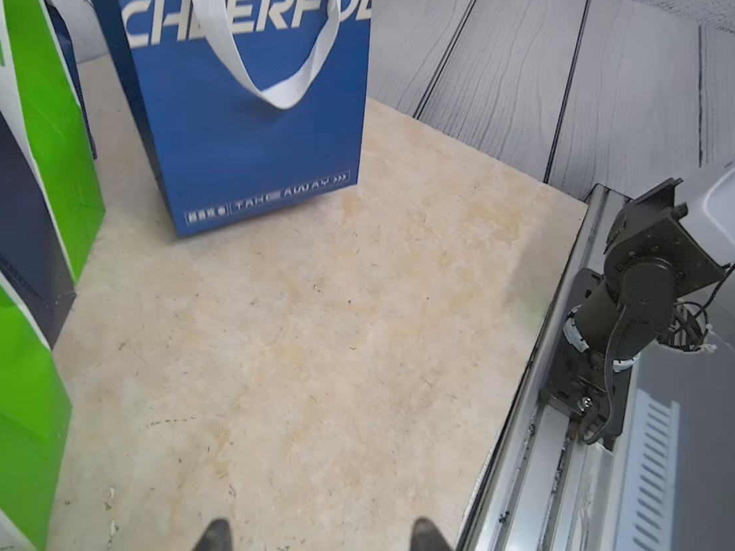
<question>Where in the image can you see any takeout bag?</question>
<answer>(x=247, y=132)</answer>
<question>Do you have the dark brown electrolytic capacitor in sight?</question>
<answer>nope</answer>
